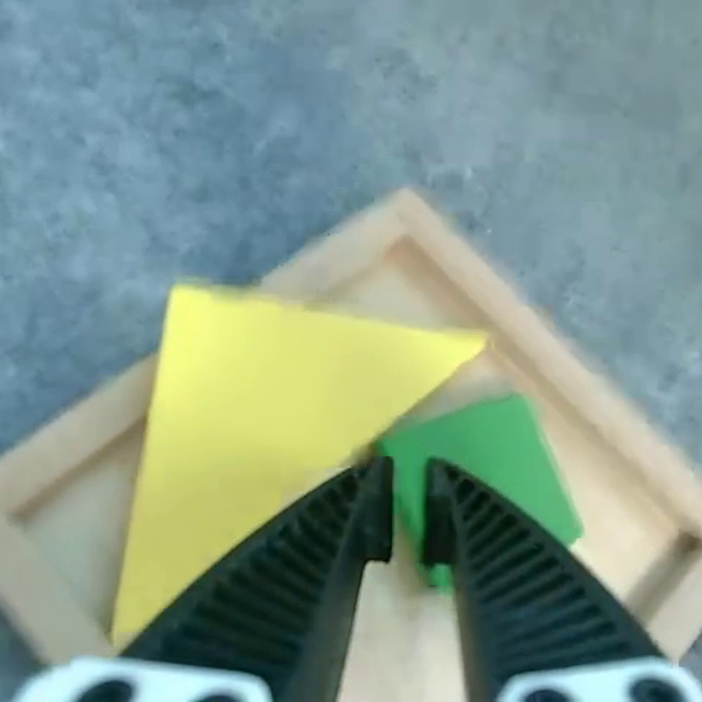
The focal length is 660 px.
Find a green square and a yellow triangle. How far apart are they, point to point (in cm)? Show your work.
Green square: at (490, 438), depth ≈ 14.1 cm
Yellow triangle: at (272, 388), depth ≈ 13.1 cm
Offset across the image ≈ 4.6 cm
Depth offset = 14.1 - 13.1 = 1.0 cm
Distance = √(offset across the image² + depth offset²) = √(4.6² + 1.0²) = 4.7 cm
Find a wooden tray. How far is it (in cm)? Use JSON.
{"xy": [38, 518], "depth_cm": 12.5}
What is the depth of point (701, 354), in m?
0.173
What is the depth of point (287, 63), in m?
0.178
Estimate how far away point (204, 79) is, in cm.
17.1
